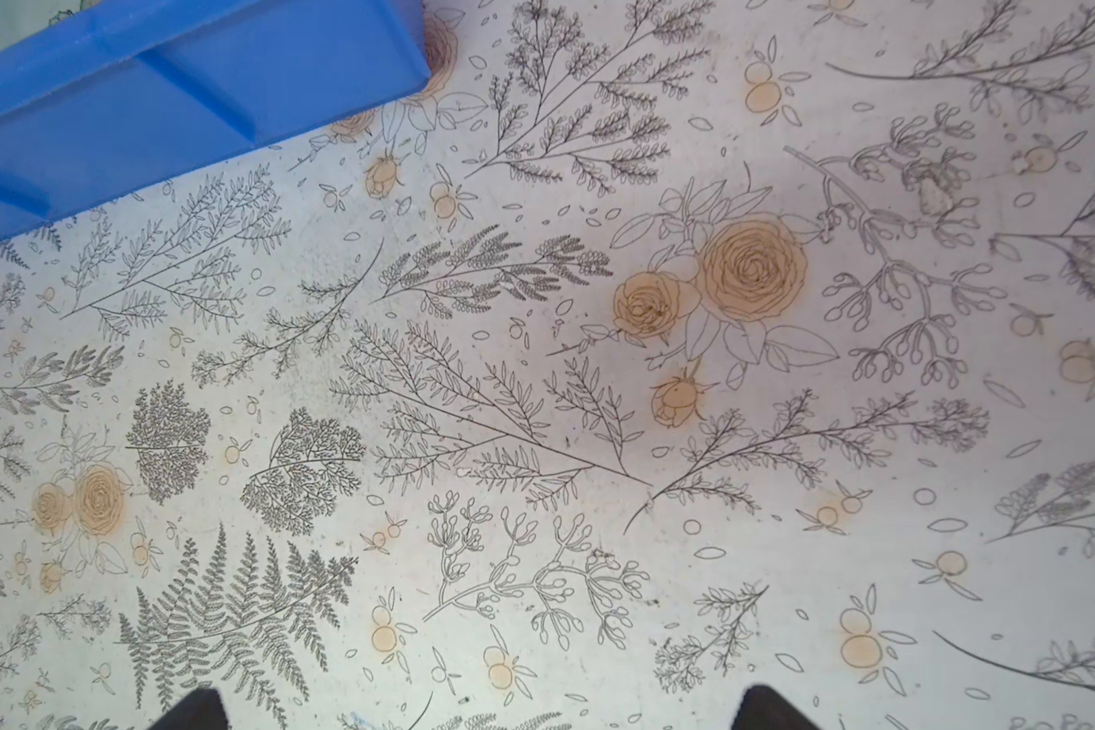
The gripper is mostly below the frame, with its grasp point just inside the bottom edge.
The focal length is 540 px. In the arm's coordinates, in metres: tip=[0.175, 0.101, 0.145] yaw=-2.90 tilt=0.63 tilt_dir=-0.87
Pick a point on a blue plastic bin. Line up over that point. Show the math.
Blue plastic bin: pixel (245, 48)
Going straight down, the gripper lands at: (576, 574)
Error right in the image ~ -0.119 m
Error up in the image ~ 0.201 m
Image right, in the arm's axes = (cos(yaw), sin(yaw)) = (cos(-2.90), sin(-2.90)) = (-0.971, -0.239)
Image up, in the arm's axes = (-sin(yaw), cos(yaw)) = (0.239, -0.971)
Move = error right * image right + error up * image up = -0.119 * (-0.971, -0.239) + 0.201 * (0.239, -0.971) = (0.164, -0.167) m
New position = tip + move = (0.175, 0.101) + (0.164, -0.167) = (0.339, -0.066) m
Length of the move = sqrt(0.164**2 + (-0.167)**2) = 0.234 m
Lined up before the move (within 0.02 m)? 0.234 >= 0.02, so no
